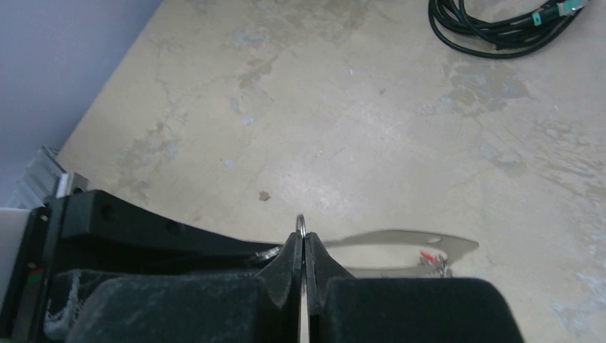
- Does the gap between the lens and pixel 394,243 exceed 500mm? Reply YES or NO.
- NO
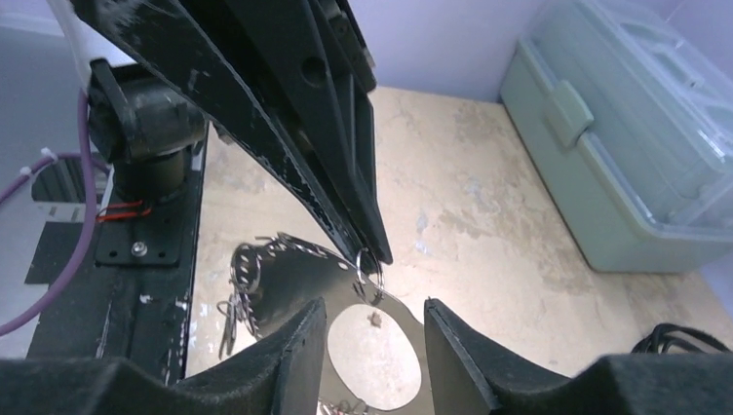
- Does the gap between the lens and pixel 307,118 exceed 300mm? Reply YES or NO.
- NO
